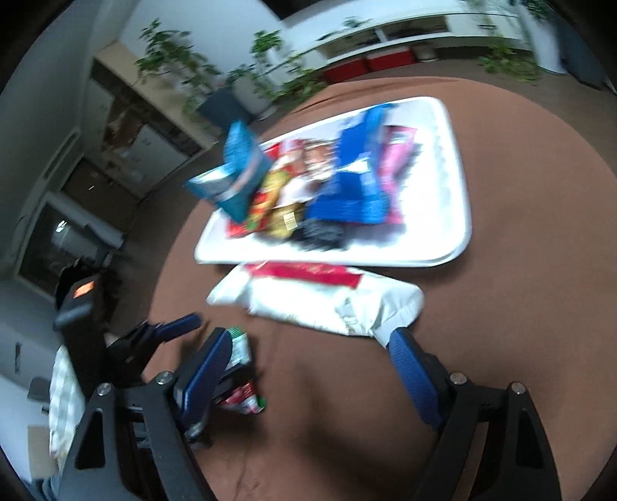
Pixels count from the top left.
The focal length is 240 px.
As seen in the photo, which lies farther from the camera: the spot at (507, 245) or the green packet seen at (241, 346)?
(a) the spot at (507, 245)
(b) the green packet seen at (241, 346)
b

The spot at (142, 286) or the spot at (487, 258): which one is farther away from the camera?
(a) the spot at (142, 286)
(b) the spot at (487, 258)
a

Tell me the distance between the camera and the spot at (317, 352).
(a) 3.9 inches
(b) 2.3 inches
(c) 6.5 inches
c

distance from camera to the spot at (441, 325)?
(a) 3.0 inches
(b) 1.8 inches
(c) 5.0 inches
c

distance from the spot at (142, 286) to the green packet seen at (241, 346)?
(a) 47.2 inches
(b) 98.1 inches
b

